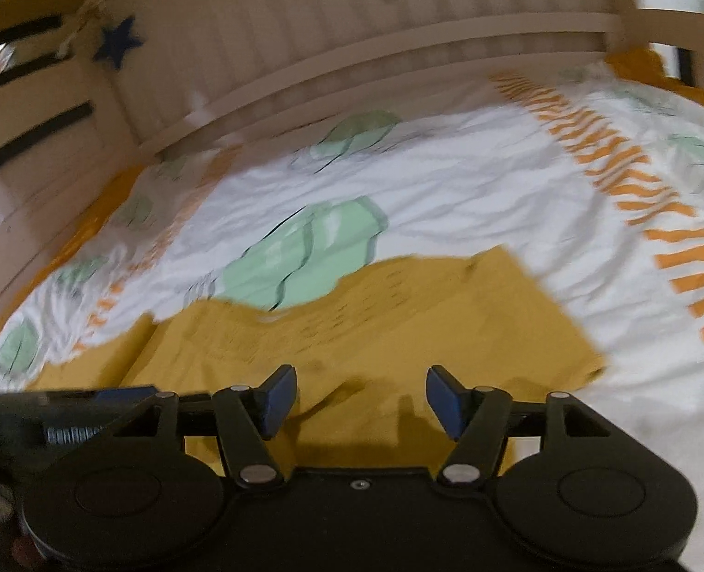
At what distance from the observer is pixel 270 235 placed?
1.580 feet

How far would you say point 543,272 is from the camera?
249mm

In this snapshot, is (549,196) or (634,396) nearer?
(634,396)

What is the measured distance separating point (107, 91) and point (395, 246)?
4.724 ft

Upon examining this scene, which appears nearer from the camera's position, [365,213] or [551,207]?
[551,207]

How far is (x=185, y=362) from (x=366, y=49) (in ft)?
3.237

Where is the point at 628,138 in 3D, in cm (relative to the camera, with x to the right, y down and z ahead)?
(37.6, -20.4, 32.7)

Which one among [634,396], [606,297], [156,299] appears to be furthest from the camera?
[156,299]

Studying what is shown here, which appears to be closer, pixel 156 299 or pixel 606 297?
pixel 606 297

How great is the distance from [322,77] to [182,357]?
38.88 inches

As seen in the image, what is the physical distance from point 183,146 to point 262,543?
1413mm

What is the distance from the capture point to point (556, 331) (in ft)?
0.615

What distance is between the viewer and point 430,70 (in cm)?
87.1

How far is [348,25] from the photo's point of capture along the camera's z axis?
849 millimetres

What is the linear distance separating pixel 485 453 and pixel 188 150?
1396 millimetres

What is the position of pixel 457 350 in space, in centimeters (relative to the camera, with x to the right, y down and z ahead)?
(6.7, 4.2, 21.2)

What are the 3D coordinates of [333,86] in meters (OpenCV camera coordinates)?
(-0.064, -0.646, 0.984)

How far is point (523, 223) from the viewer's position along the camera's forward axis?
1.002ft

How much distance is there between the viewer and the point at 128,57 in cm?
92.3

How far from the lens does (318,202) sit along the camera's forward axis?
1.649ft

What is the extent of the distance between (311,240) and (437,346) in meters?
0.249

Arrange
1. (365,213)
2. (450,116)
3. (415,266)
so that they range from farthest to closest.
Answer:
(450,116) > (365,213) > (415,266)

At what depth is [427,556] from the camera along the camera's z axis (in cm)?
3.7
